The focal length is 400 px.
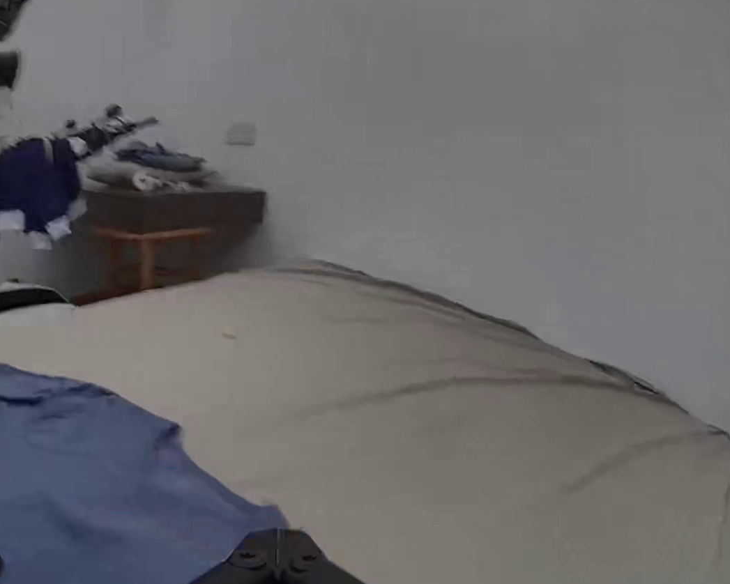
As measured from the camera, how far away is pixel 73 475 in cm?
32.6

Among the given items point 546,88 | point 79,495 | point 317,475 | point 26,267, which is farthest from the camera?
point 26,267

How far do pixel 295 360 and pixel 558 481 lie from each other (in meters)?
0.491

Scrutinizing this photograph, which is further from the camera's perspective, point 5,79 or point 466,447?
point 5,79

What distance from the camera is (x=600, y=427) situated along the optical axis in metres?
0.695

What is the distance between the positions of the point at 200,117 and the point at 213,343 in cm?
151.5

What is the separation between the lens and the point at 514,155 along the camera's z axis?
1127 millimetres

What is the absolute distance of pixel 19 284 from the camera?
1.221 m

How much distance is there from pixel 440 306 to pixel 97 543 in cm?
110.5

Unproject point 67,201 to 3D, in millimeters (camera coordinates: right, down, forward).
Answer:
(-855, -317, 948)

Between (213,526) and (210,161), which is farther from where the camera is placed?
(210,161)

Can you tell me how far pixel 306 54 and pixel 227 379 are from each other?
1.359 metres

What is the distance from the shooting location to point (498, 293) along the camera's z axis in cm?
121.8

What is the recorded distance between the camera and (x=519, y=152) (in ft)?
3.666

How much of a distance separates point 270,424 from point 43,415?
332mm

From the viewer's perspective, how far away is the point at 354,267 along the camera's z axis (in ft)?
4.823

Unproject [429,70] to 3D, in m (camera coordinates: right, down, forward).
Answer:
(0.240, -0.728, 1.200)

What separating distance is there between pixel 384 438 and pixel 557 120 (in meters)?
1.026

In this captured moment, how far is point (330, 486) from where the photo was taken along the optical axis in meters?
0.421

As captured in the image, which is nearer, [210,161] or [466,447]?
[466,447]

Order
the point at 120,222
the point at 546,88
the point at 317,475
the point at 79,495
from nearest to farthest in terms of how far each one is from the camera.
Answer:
the point at 79,495
the point at 317,475
the point at 546,88
the point at 120,222

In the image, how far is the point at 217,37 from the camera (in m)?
1.616

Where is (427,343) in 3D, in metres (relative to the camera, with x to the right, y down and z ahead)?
(0.146, 0.115, 0.908)
